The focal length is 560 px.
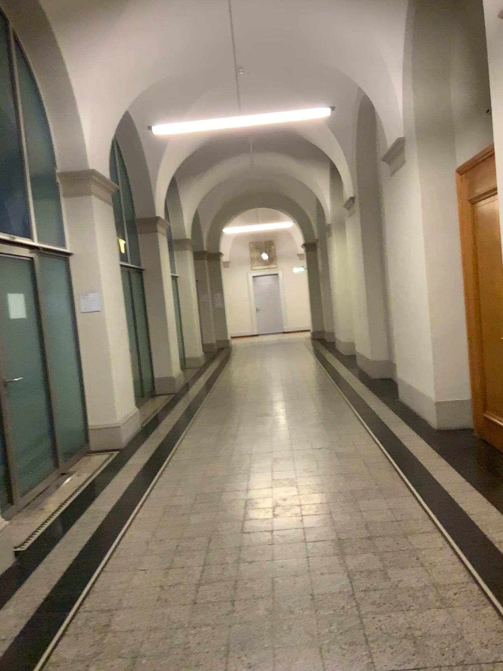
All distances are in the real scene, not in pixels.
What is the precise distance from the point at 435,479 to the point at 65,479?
10.1 ft

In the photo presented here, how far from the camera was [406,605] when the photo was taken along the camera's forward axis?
2.62 meters

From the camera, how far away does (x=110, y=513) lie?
4137 millimetres

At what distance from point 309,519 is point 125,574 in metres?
1.23

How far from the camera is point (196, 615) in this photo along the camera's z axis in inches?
106

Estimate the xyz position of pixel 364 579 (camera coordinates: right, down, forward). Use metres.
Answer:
(0.59, 1.29, 2.88)

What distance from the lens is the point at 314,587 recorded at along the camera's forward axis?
286 centimetres

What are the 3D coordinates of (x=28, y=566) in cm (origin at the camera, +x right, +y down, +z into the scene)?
(-135, 145, 341)

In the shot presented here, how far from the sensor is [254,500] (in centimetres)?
412

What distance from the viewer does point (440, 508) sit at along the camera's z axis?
3.68 meters

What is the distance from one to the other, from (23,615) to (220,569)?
1036 mm

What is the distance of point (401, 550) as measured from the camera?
316cm

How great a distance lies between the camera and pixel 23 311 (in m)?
4.87

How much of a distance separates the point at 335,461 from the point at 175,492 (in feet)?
4.61

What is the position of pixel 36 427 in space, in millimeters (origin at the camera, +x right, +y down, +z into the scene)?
(-1866, 865, 4883)

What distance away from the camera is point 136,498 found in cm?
440
